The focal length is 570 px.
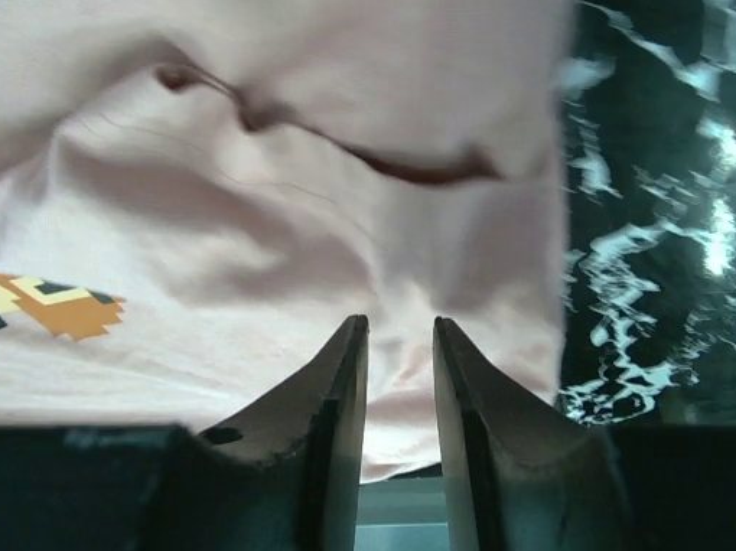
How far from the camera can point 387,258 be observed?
169 mm

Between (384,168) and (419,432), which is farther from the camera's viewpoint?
(419,432)

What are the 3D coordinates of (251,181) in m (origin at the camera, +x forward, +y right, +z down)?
(0.165, -0.033, -0.027)

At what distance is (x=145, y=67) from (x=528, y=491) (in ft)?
0.47

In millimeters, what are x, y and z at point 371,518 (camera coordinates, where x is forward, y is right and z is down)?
(540, 4, 229)

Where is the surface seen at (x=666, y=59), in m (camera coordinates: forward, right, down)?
(0.147, 0.081, -0.059)

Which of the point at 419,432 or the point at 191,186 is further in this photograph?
the point at 419,432

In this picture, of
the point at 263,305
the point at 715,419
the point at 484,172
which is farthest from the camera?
the point at 715,419

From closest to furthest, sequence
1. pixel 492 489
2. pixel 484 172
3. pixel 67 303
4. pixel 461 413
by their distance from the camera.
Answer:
1. pixel 492 489
2. pixel 461 413
3. pixel 484 172
4. pixel 67 303

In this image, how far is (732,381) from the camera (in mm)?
286

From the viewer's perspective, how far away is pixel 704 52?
143 mm

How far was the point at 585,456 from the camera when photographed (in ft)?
0.13

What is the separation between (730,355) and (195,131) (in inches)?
10.28

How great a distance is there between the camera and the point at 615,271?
22.1 centimetres

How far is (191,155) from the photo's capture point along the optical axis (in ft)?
0.54

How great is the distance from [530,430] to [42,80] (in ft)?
0.50

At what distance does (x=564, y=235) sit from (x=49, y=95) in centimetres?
17.0

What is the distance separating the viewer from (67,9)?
137 mm

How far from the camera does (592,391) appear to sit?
0.31 m

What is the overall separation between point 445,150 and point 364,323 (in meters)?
0.05

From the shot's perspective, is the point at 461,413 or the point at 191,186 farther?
the point at 191,186

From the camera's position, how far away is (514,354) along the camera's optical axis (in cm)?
25.1

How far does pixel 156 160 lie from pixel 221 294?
0.143 ft
